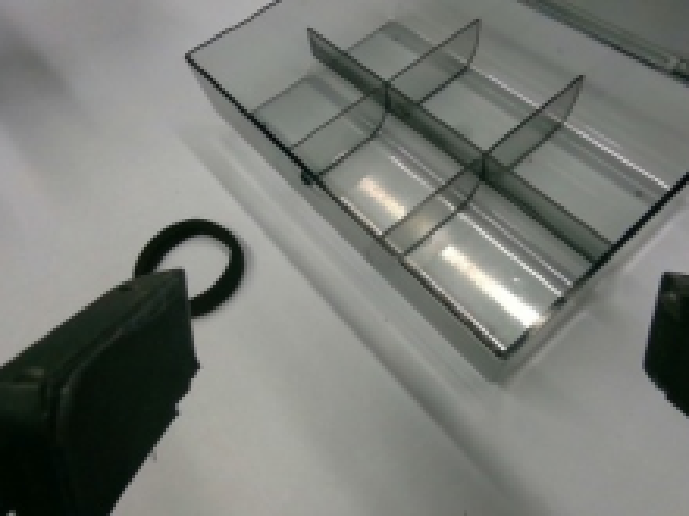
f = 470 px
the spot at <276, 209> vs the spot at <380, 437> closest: the spot at <380, 437>
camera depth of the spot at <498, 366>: 0.137 metres
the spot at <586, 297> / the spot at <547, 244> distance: 0.026 metres
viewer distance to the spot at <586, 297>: 0.170 metres
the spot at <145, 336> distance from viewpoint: 0.073 metres
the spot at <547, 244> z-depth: 0.183 metres
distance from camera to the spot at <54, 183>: 0.249 metres
